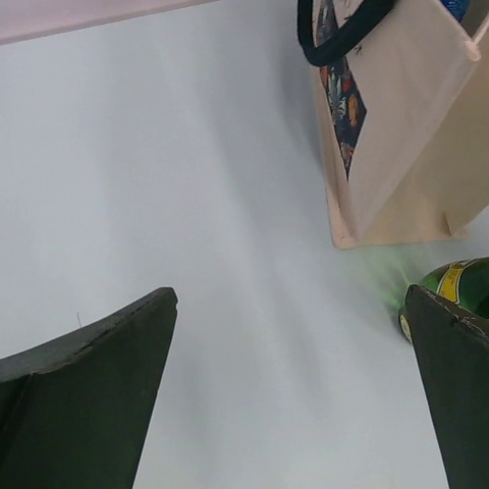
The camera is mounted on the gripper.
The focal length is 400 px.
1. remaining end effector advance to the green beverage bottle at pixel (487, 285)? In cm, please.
6.8 cm.
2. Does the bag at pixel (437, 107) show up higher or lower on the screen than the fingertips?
Higher.
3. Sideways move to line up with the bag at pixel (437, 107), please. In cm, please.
Right by 8.5 cm.
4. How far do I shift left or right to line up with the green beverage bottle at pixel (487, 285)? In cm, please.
Right by 13.2 cm.
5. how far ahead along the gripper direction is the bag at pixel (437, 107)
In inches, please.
5.0 in.
